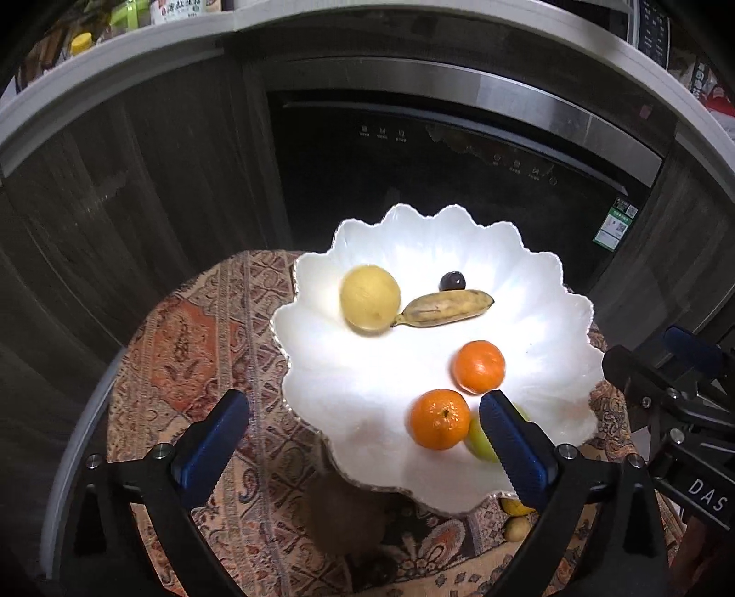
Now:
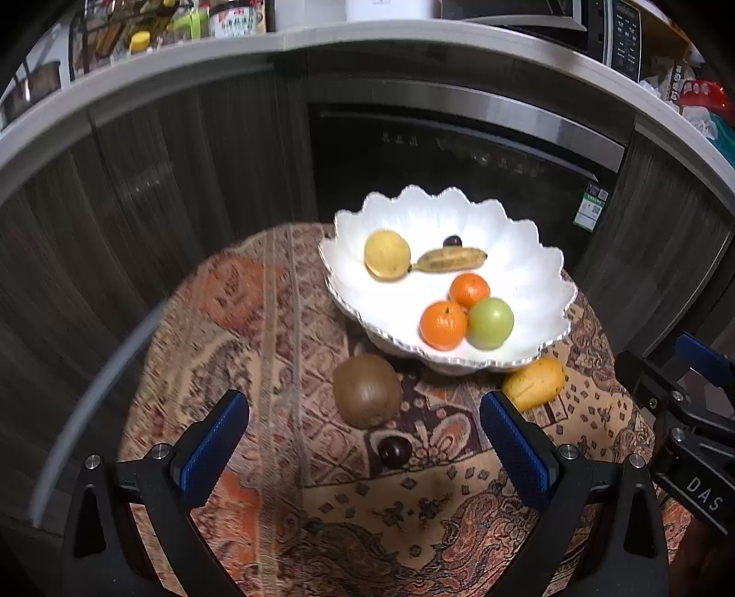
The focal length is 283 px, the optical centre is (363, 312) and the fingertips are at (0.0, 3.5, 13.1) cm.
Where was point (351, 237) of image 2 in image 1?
[319, 285]
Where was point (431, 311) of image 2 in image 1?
[424, 405]
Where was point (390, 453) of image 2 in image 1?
[372, 577]
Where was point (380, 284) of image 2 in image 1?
[361, 340]
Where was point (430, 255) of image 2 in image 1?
[423, 303]
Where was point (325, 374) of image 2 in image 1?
[295, 480]
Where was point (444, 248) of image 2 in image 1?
[441, 292]
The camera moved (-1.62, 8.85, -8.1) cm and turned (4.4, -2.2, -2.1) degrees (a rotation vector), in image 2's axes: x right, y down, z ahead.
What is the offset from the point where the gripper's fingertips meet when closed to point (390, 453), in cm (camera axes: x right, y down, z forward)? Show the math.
Same point in image 1: (372, 577)
Lens distortion: too large to triangulate
Estimated depth ≈ 20.0 cm
Right of the camera ≈ 2.1 cm
Down from the camera ≈ 11.0 cm
Offset = (right, down, depth) - fingertips = (2.1, 11.0, 20.0) - (0.0, 3.5, 13.1) = (2.1, 7.5, 6.9) cm
Would closing now pinch that exact spot? no
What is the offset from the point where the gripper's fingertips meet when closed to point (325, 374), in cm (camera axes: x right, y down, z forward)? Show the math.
Same point in image 1: (295, 480)
Lens distortion: too large to triangulate
Estimated depth ≈ 26.7 cm
Right of the camera ≈ -3.7 cm
Down from the camera ≈ 6.0 cm
Offset = (right, down, depth) - fingertips = (-3.7, 6.0, 26.7) - (0.0, 3.5, 13.1) = (-3.7, 2.5, 13.6) cm
Would closing now pinch that exact spot? no
